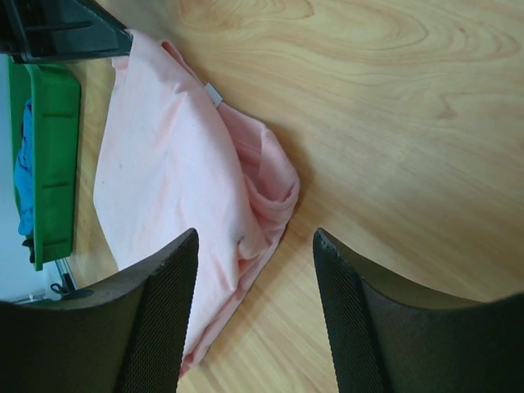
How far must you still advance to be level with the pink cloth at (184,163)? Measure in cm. 7.1
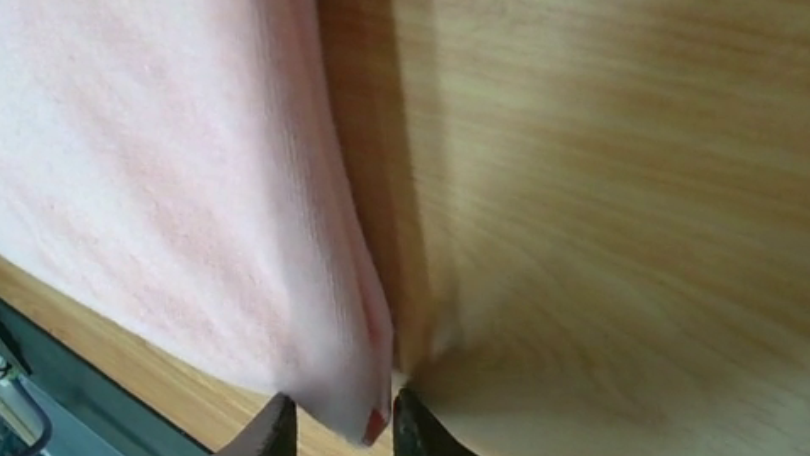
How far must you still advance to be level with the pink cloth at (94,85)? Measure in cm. 1.7
